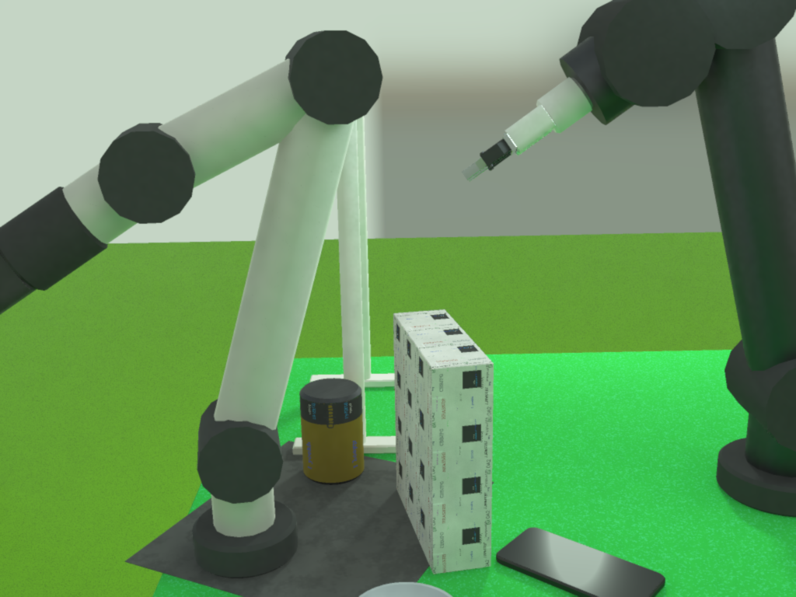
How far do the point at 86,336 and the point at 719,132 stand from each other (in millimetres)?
3225

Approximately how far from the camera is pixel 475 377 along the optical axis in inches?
32.41

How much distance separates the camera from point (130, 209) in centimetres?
76.3

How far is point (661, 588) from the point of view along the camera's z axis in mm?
839

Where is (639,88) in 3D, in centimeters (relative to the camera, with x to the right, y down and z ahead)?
(22.9, -19.9, 84.0)

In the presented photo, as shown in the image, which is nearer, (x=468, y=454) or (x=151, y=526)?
(x=468, y=454)

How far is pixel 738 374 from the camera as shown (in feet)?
3.313

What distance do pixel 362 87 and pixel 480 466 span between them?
14.54 inches

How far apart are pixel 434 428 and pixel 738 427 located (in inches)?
21.96

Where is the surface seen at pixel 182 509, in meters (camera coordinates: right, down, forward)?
(-0.555, 0.543, 2.284)

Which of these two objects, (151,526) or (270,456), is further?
(151,526)

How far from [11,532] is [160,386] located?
3.176 ft

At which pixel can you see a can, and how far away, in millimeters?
(332, 431), 1029 millimeters

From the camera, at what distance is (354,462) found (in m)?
1.053

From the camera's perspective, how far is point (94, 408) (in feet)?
9.632

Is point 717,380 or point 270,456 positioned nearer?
point 270,456

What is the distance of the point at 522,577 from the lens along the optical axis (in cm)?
86.5

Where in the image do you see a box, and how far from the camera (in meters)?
[444,438], 0.834 meters

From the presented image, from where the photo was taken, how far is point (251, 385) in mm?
840
